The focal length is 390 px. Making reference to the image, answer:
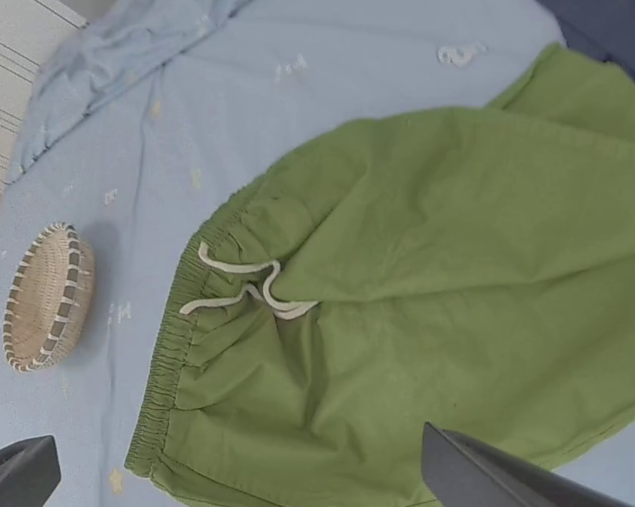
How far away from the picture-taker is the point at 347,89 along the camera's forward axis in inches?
17.20

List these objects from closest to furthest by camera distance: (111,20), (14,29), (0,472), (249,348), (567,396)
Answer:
(0,472), (567,396), (249,348), (111,20), (14,29)

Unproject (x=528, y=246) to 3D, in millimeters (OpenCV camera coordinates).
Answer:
(164, -5, 291)

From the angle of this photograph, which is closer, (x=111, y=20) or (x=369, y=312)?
(x=369, y=312)

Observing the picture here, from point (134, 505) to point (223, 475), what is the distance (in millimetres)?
220

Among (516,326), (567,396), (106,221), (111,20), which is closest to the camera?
(567,396)

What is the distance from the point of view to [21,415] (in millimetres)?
597

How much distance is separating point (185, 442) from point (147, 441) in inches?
1.39

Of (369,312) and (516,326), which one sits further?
(369,312)

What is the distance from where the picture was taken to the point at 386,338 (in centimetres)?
33.1

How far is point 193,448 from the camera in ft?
1.016

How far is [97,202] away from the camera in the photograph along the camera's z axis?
657mm

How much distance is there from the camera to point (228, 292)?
14.06 inches

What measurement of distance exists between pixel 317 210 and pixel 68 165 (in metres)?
0.774

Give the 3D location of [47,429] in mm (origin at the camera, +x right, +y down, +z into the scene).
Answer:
(-458, 317, 536)

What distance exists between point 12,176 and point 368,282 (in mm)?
1316

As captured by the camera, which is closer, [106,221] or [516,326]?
[516,326]

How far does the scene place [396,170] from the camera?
1.063ft

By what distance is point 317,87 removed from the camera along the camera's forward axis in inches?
18.14

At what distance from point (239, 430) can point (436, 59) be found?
414 millimetres

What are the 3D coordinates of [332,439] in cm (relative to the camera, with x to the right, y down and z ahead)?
(1.7, 16.0, 32.1)

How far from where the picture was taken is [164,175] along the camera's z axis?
56.8 cm

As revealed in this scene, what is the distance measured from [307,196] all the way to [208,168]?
0.741ft
